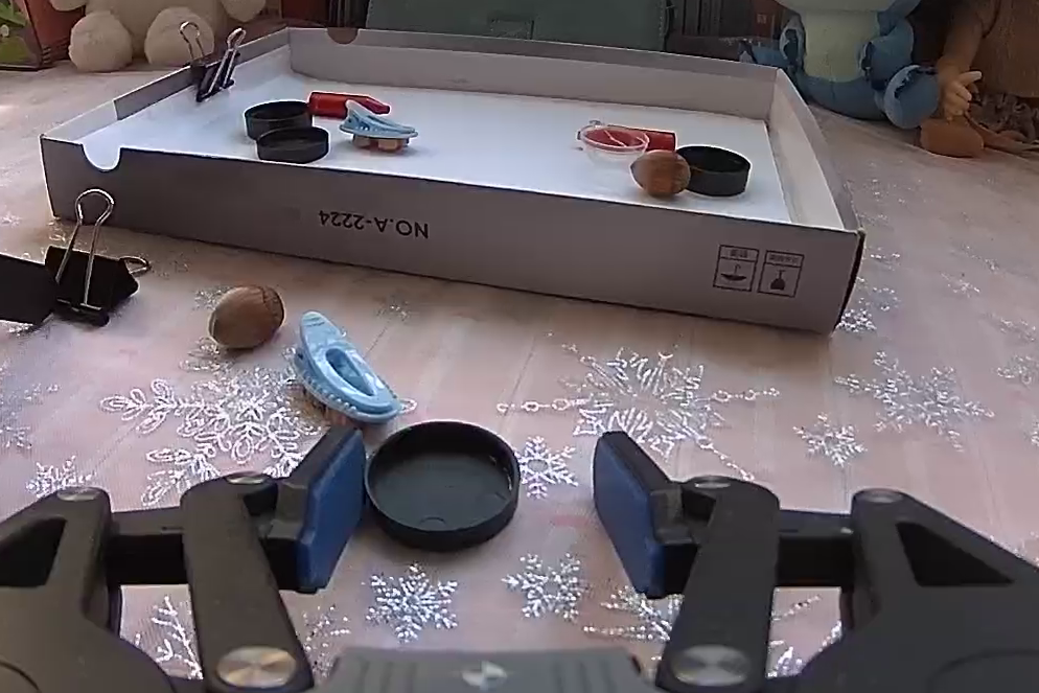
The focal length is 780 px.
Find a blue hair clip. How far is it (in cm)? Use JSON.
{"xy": [337, 375], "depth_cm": 19.1}
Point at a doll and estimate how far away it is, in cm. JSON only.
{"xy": [1028, 26], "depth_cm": 40.8}
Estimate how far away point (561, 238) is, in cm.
23.5
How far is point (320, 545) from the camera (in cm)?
9.4
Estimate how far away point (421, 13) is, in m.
0.545
